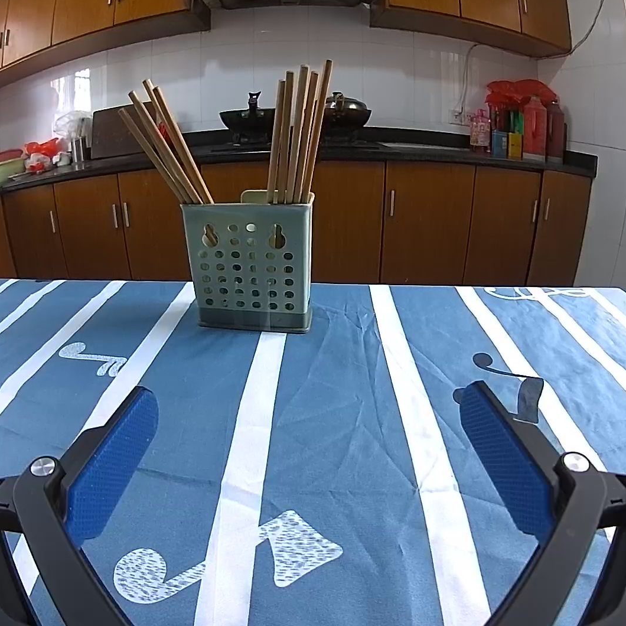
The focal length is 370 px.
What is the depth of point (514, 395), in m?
0.294
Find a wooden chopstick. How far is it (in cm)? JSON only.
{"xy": [168, 180], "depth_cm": 33.2}
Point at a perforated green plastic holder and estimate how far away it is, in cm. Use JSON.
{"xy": [250, 249], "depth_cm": 36.7}
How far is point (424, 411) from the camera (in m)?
0.287
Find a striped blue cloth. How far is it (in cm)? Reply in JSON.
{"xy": [309, 508], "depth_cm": 20.4}
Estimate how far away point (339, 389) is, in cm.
31.8
